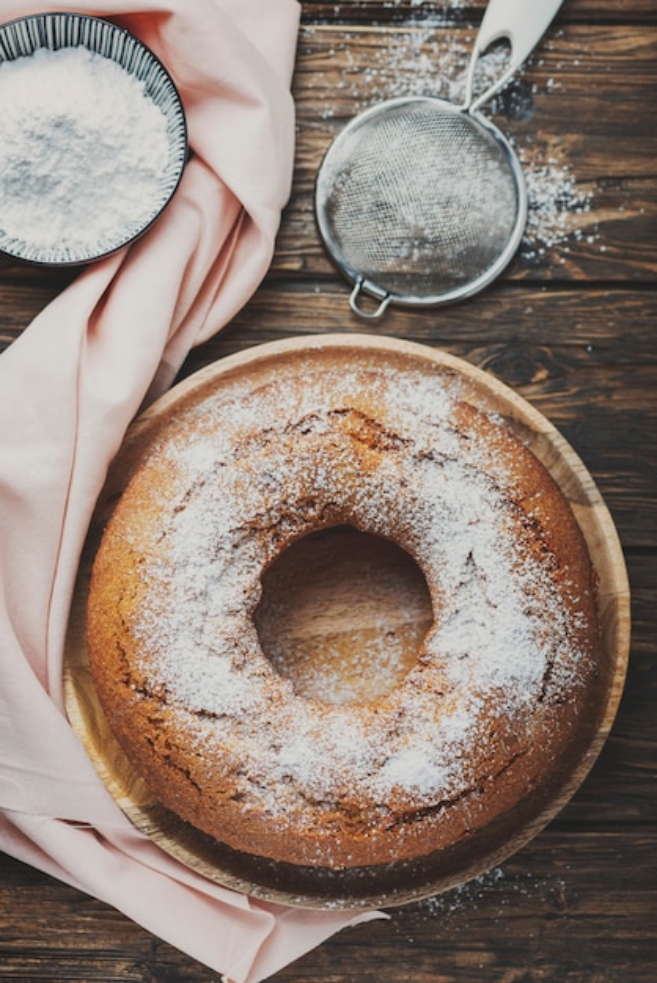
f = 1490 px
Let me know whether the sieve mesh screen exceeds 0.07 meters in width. Yes
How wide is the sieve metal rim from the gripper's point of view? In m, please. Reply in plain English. Width-wise, the sieve metal rim comes in at 0.110 meters.
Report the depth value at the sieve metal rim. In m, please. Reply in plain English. Along the camera's viewing axis, the sieve metal rim is 0.766 meters out.
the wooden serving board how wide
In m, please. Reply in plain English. Width-wise, the wooden serving board comes in at 0.279 meters.
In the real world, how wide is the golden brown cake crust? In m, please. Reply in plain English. Edge to edge, the golden brown cake crust spans 0.233 meters.
